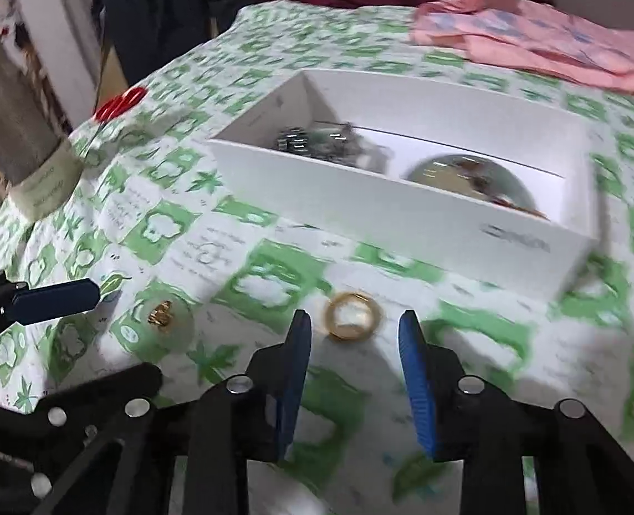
In the depth comparison of the surface at x=409, y=111 and the surface at x=516, y=262, the closer one is the surface at x=516, y=262.
The distance from the camera to the surface at x=588, y=32 is 33.2 centimetres.
The distance between the lens and the surface at x=333, y=155 is 19.0 centimetres.
The camera is separated from the surface at x=349, y=169 by 13.0 centimetres.
Of the surface at x=230, y=147 and the surface at x=143, y=402, the camera is farther from the surface at x=230, y=147.
The segment joining the surface at x=143, y=402 and the surface at x=349, y=169 has a length of 10.7 centimetres.
